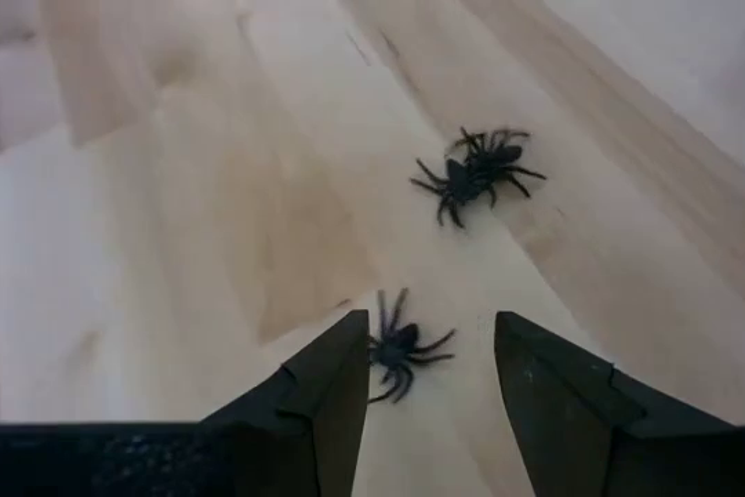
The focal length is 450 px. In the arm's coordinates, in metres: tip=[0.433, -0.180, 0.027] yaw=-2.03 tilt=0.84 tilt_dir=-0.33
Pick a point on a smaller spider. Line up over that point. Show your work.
Smaller spider: at (404, 344)
Spot straight below the gripper: (440, 357)
Offset right in the picture ~ -0.011 m
Offset up in the picture ~ 0.005 m
Picture right, in the arm's axes = (cos(yaw), sin(yaw)) = (cos(-2.03), sin(-2.03)) = (-0.443, -0.896)
Picture up, in the arm's axes = (-sin(yaw), cos(yaw)) = (0.896, -0.443)
Move = offset right * picture right + offset up * picture up = -0.011 * (-0.443, -0.896) + 0.005 * (0.896, -0.443) = (0.009, 0.008) m
Target = tip + move = (0.433, -0.180) + (0.009, 0.008) = (0.442, -0.172) m
Length of the move = sqrt(0.009**2 + 0.008**2) = 0.012 m
Already lined up (within 0.02 m)? 0.012 < 0.02, so yes
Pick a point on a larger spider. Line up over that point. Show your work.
Larger spider: at (479, 169)
Spot straight below the gripper: (440, 357)
Offset right in the picture ~ 0.017 m
Offset up in the picture ~ 0.063 m
Picture right, in the arm's axes = (cos(yaw), sin(yaw)) = (cos(-2.03), sin(-2.03)) = (-0.443, -0.896)
Picture up, in the arm's axes = (-sin(yaw), cos(yaw)) = (0.896, -0.443)
Move = offset right * picture right + offset up * picture up = 0.017 * (-0.443, -0.896) + 0.063 * (0.896, -0.443) = (0.049, -0.043) m
Target = tip + move = (0.433, -0.180) + (0.049, -0.043) = (0.482, -0.223) m
Length of the move = sqrt(0.049**2 + (-0.043)**2) = 0.065 m
Already lined up (within 0.02 m)? 0.065 >= 0.02, so no
